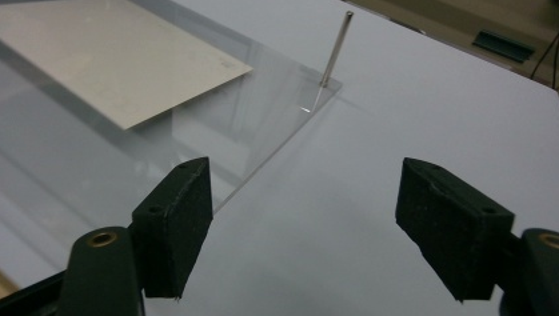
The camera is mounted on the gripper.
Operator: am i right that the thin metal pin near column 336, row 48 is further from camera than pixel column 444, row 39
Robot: no
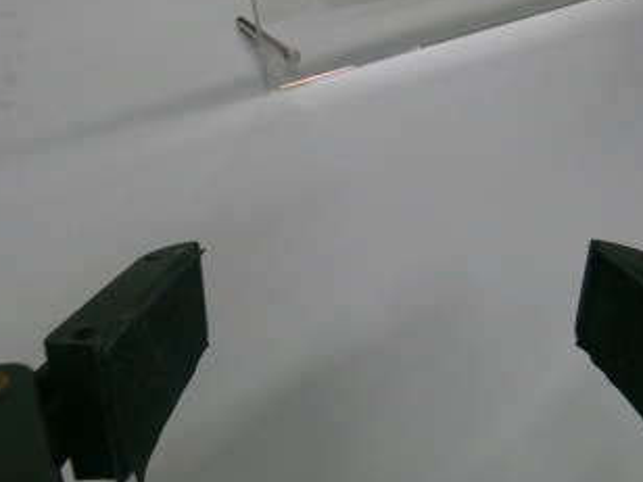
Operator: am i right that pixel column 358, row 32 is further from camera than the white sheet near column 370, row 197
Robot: yes
